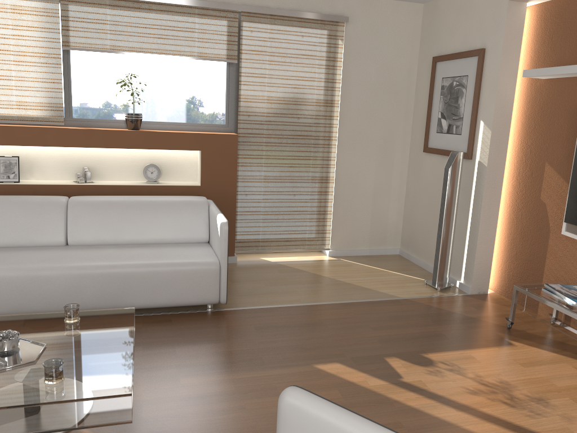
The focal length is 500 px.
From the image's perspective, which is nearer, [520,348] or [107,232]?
[520,348]

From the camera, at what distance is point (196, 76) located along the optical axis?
15.2 ft

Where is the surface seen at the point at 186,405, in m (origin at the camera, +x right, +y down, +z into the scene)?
(-0.49, 0.91, 2.41)

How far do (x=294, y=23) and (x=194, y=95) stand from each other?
3.70 feet

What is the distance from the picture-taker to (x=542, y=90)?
3745 mm

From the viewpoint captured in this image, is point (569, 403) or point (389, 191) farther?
point (389, 191)

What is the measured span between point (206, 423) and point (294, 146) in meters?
2.99

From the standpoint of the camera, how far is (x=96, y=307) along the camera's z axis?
329cm

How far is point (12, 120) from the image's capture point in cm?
406

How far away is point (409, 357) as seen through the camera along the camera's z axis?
301 cm

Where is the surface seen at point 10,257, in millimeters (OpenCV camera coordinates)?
(-1842, 274, 3311)

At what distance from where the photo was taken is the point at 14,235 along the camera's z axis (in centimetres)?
359

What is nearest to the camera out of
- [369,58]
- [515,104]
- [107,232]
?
[107,232]

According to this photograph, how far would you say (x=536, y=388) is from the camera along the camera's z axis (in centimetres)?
273

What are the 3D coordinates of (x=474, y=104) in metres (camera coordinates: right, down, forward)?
(1.52, -0.91, 4.08)

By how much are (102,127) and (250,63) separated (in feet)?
4.71

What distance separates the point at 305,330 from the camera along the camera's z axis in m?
3.32

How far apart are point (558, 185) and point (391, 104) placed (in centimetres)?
187

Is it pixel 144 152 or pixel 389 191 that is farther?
pixel 389 191

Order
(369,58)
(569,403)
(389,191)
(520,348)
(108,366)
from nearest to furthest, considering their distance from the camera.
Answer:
(108,366) < (569,403) < (520,348) < (369,58) < (389,191)

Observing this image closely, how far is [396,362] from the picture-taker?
2941 millimetres

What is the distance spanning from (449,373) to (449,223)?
1627 mm

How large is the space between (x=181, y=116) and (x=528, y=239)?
3.18 metres
